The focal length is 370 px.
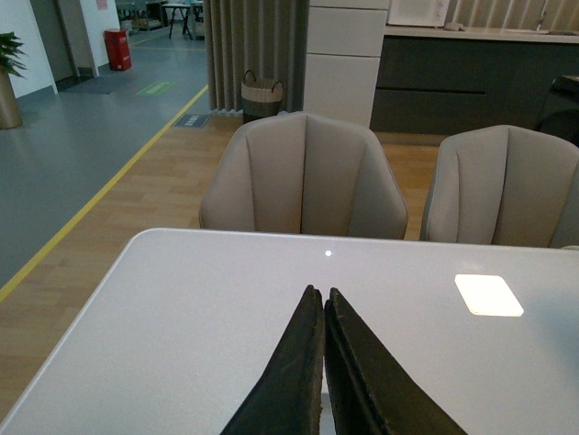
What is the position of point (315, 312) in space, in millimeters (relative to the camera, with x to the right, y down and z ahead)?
(6, 22, 85)

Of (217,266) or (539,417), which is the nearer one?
(539,417)

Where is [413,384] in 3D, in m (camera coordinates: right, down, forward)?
(0.022, 0.030, 0.066)

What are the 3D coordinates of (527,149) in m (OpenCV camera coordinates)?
(0.561, -0.161, 0.860)

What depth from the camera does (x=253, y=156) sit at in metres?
0.83

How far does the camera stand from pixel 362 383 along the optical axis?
0.07m

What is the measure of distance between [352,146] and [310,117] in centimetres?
11.6

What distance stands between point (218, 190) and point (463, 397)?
59.0 centimetres

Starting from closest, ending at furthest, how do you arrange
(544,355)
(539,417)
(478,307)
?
1. (539,417)
2. (544,355)
3. (478,307)

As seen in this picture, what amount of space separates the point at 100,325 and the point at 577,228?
1.02 metres

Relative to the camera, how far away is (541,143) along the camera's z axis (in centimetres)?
86.0

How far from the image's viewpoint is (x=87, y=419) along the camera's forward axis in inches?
16.68

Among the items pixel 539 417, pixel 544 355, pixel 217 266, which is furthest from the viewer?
pixel 217 266

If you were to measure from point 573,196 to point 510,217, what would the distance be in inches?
5.62

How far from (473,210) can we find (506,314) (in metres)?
0.33

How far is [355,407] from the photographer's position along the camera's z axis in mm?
67

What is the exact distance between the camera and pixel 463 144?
2.768 ft

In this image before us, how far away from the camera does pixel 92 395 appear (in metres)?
0.45

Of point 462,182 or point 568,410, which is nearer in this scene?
point 568,410

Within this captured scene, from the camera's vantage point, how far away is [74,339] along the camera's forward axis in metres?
0.52

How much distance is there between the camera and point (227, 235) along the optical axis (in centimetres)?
79.1

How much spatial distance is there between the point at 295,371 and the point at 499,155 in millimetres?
948

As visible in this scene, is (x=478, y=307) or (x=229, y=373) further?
(x=478, y=307)
